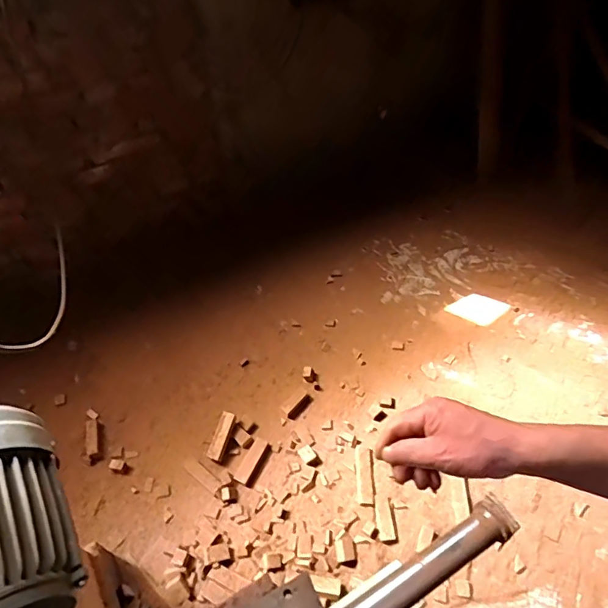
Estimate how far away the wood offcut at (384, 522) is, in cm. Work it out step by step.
Opposite edges: (381, 495), (389, 544)
Actual size ≈ 12.9 cm
Size in the image = √((389 - 381)² + (544 - 495)²) = 50 px
Focal length ≈ 480 px
Distance from the camera = focal length × actual size / size in the image = 480 × 12.9 / 50 = 123.8 cm
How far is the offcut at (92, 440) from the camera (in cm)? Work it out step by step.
Opposite edges: (91, 419), (91, 456)
Actual size ≈ 10.7 cm
Size in the image = 456 - 419 = 37 px
Distance from the camera = focal length × actual size / size in the image = 480 × 10.7 / 37 = 138.8 cm
